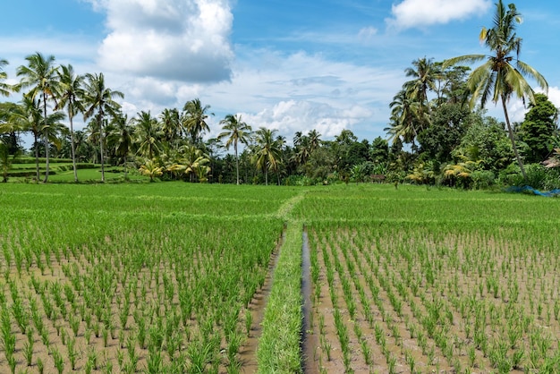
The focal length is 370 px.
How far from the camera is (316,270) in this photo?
15.7ft

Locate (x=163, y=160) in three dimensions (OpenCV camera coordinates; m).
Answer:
(-10.61, -2.40, 33.34)

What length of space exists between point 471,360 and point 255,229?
211 inches

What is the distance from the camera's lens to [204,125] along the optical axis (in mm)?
35031

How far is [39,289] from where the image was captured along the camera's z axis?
4125mm

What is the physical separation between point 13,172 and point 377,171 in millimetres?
29718

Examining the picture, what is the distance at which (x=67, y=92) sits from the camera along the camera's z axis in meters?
23.8

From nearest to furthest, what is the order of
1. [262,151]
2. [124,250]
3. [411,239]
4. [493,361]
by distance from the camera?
[493,361]
[124,250]
[411,239]
[262,151]

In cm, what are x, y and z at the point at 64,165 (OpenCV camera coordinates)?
(-2025, -206, 3453)

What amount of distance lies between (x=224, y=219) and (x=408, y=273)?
5.34 meters

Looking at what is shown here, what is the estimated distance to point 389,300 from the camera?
13.2ft

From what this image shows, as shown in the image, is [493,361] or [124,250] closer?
[493,361]

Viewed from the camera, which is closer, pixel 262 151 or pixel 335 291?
pixel 335 291

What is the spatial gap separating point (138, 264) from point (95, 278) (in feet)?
2.26

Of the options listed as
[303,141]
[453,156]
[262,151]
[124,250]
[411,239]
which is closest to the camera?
[124,250]

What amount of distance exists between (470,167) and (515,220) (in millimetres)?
12966

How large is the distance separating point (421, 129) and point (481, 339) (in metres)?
29.5

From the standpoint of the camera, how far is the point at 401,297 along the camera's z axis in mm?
4133

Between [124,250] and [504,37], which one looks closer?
[124,250]

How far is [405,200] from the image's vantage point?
547 inches

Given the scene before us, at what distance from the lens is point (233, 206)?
1203 cm

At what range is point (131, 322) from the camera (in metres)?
3.41

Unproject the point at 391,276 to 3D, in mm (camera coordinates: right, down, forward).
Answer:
(1506, 1203, 4961)
